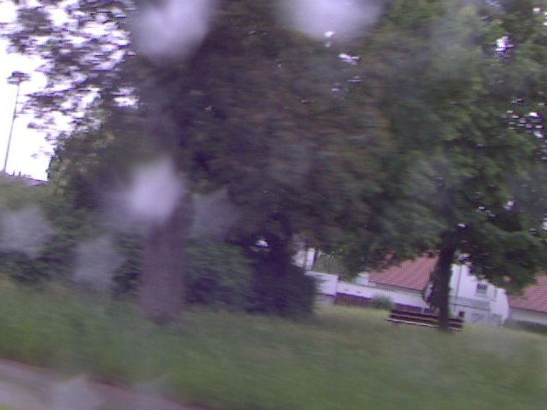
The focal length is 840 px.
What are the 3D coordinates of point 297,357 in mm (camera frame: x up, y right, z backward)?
(-1445, 214, -8347)

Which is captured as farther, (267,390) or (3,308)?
(3,308)

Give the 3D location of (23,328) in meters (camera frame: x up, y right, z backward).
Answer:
(-1.17, -2.48, -8.00)

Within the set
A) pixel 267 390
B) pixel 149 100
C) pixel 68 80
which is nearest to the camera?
pixel 267 390

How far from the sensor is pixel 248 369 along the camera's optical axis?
24.5 feet

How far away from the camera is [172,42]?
9038 mm

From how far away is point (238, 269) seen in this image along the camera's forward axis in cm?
1367

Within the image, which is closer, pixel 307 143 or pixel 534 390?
pixel 307 143

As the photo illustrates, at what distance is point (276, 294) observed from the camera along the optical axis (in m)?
16.1

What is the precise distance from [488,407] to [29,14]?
17.6ft

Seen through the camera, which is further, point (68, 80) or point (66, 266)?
point (66, 266)

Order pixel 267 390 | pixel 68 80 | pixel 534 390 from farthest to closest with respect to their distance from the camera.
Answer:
pixel 534 390 → pixel 68 80 → pixel 267 390

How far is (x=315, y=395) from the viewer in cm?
701

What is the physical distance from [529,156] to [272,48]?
15226mm

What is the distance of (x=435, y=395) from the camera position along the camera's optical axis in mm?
7160

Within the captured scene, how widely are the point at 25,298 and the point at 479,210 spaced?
509 inches

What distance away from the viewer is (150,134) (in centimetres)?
912

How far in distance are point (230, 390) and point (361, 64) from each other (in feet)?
14.2

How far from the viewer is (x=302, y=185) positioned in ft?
31.2

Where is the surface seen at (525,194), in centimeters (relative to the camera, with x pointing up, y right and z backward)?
(22, 589, -2160)

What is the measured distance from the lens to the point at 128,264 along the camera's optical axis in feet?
41.4

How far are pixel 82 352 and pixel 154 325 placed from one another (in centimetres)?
87

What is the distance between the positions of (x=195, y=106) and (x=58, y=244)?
4.90 metres
